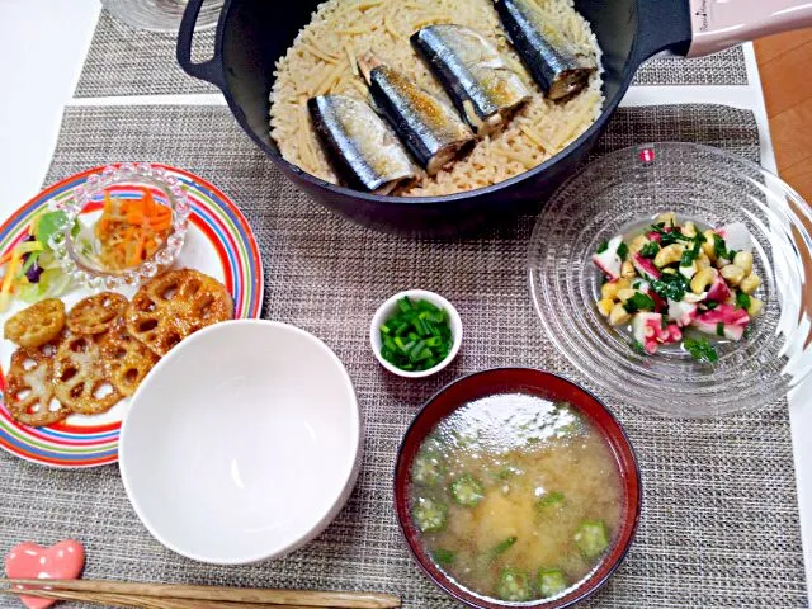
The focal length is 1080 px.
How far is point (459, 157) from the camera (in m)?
0.57
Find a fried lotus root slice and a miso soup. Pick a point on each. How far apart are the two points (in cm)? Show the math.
Fried lotus root slice: at (176, 308), depth ≈ 55.9 cm
Miso soup: at (517, 497), depth ≈ 50.2 cm
Difference in the image plane ≈ 19.2 cm
Depth difference = 55.9 − 50.2 = 5.7 cm
Straight-line distance = √(difference in the image plane² + depth difference²) = √(19.2² + 5.7²) = 20.0 cm
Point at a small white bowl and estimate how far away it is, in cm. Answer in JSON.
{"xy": [241, 442], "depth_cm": 53.7}
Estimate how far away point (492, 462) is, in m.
0.51
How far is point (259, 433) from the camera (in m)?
0.54
